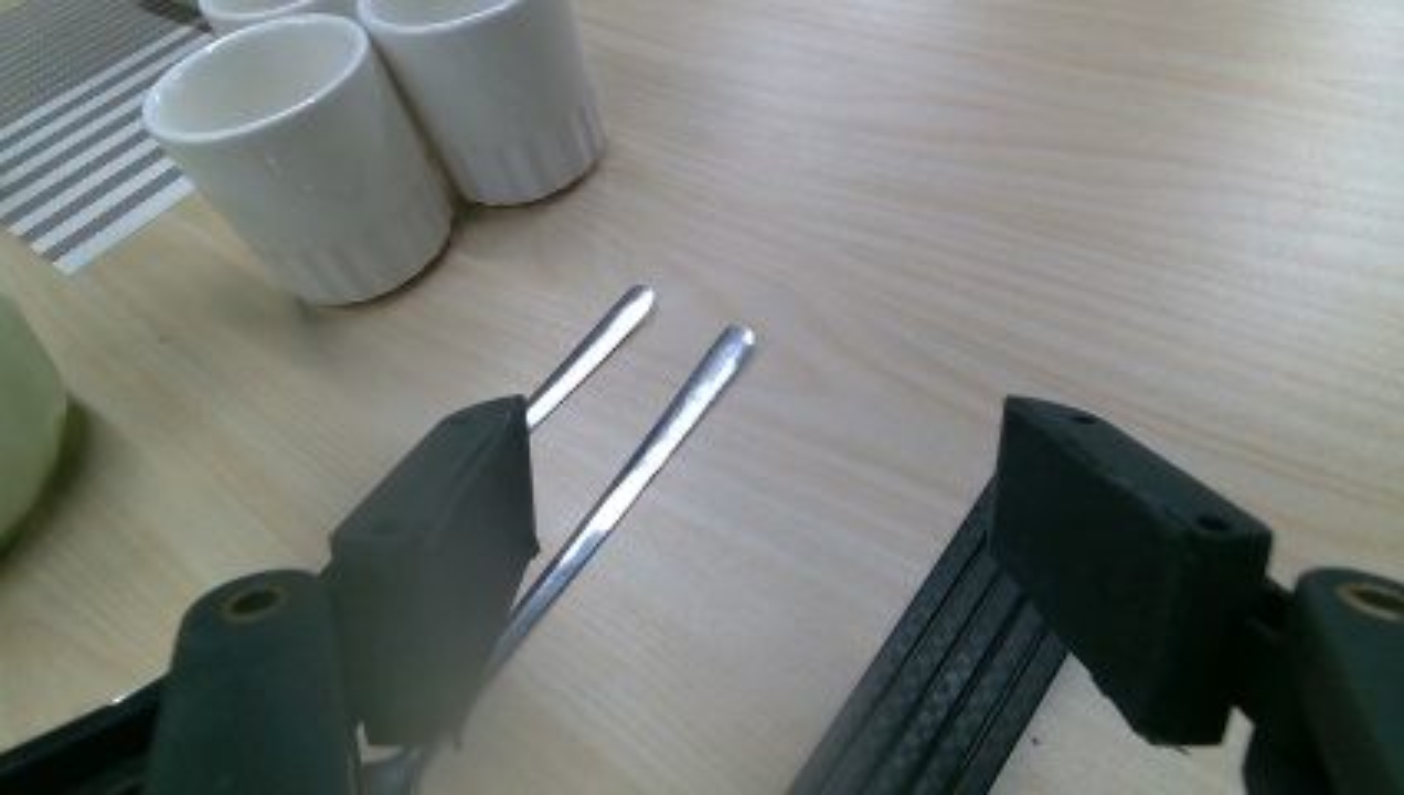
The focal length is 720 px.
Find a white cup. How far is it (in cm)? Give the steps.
Pixel: (286, 173)
Edge pixels: (219, 209), (404, 112)
Size in the image = sqrt((404 - 219)^2 + (209 - 112)^2) = 209 px
Physical size: about 5.8 cm
Distance from the camera = focal length * physical size / size in the image = 720 * 5.8 / 209 = 20.0 cm
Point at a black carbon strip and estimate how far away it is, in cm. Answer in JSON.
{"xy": [952, 687], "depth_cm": 14.3}
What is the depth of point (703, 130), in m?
0.268
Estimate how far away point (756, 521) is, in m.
0.173
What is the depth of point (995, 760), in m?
0.135
